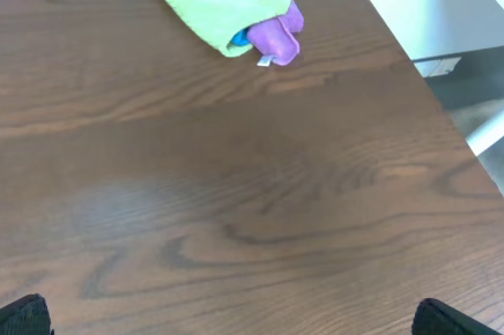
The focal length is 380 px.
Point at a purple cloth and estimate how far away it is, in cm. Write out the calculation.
Position in the image: (272, 39)
Edge pixels: (270, 19), (293, 56)
Apparent span = sqrt((293 - 270)^2 + (56 - 19)^2) = 44 px
Physical span ≈ 6.8 cm
Depth = focal length * physical span / apparent span = 380 * 6.8 / 44 = 58.7 cm
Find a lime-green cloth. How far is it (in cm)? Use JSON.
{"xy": [219, 8], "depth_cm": 55.8}
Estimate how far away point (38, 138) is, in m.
0.48
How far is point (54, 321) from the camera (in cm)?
39.0
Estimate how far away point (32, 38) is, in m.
0.55
